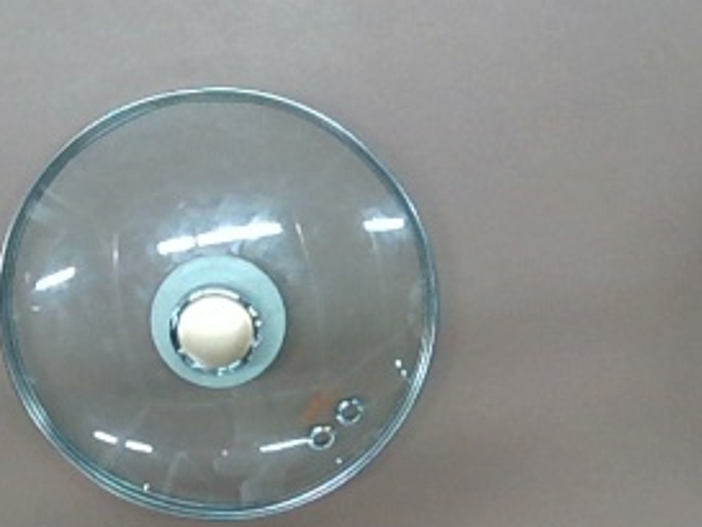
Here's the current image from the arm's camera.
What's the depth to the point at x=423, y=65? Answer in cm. Around 54.0 centimetres.
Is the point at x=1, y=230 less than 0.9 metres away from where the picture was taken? Yes.
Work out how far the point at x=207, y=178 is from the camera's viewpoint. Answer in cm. Around 53.7 centimetres.
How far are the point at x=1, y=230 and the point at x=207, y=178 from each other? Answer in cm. Around 11.4 centimetres.
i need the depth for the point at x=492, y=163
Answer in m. Around 0.549 metres.
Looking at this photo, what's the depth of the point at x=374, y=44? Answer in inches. Around 21.1 inches.
